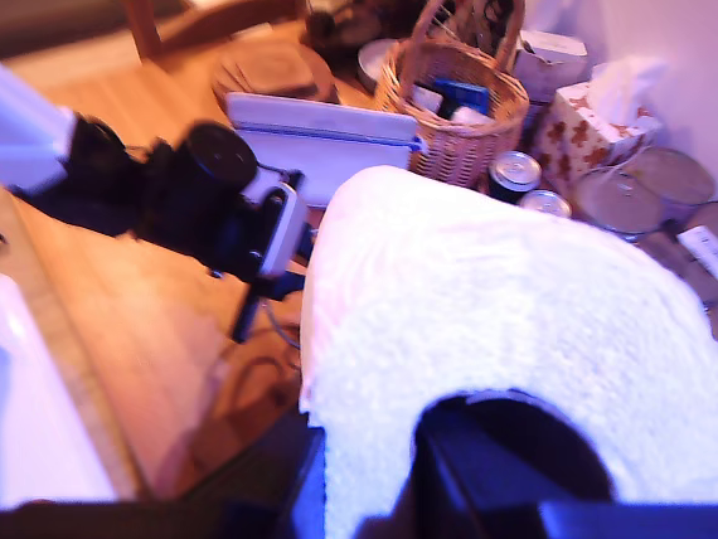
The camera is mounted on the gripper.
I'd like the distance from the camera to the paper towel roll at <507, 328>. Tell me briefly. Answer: Around 3.5 inches.
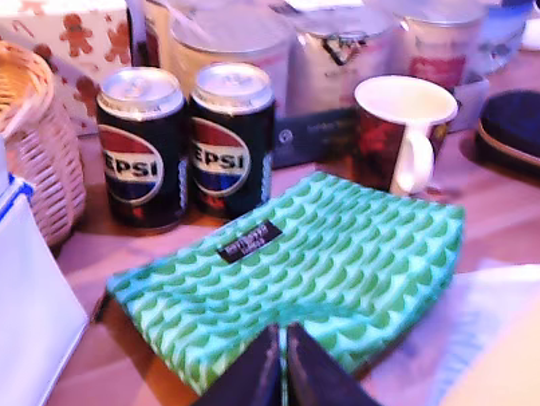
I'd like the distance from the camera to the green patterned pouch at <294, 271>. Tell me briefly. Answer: Around 16.5 inches.
